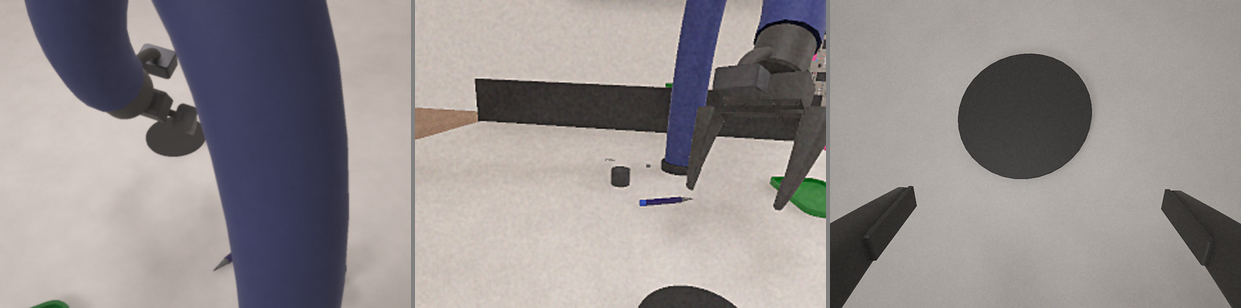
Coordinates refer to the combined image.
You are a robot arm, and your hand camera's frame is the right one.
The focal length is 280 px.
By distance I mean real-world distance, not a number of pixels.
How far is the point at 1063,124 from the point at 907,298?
163 mm

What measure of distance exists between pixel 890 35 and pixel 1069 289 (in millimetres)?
263

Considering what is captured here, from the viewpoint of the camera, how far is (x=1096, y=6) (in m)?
0.24

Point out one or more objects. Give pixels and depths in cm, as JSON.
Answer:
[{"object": "coaster", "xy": [1024, 116], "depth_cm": 21.4}]

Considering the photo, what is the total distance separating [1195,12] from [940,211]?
25.4cm

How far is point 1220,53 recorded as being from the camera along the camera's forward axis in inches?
8.39

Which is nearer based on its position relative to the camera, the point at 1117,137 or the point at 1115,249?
the point at 1115,249

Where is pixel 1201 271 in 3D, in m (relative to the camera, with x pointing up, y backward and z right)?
(-0.073, -0.173, 0.104)

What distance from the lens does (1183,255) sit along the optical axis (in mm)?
177

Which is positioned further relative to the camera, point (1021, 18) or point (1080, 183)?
point (1021, 18)

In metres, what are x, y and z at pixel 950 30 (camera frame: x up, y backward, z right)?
(0.111, -0.251, -0.076)

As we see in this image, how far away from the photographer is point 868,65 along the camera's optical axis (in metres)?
0.25

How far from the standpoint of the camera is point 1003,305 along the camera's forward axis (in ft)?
0.59

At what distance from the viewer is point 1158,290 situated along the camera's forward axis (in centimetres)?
17.3

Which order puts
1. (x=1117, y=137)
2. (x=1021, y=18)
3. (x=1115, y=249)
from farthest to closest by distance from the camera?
(x=1021, y=18) → (x=1117, y=137) → (x=1115, y=249)

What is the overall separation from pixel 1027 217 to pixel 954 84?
126 mm

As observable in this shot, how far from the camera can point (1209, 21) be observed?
0.22 m

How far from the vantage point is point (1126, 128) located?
0.20m
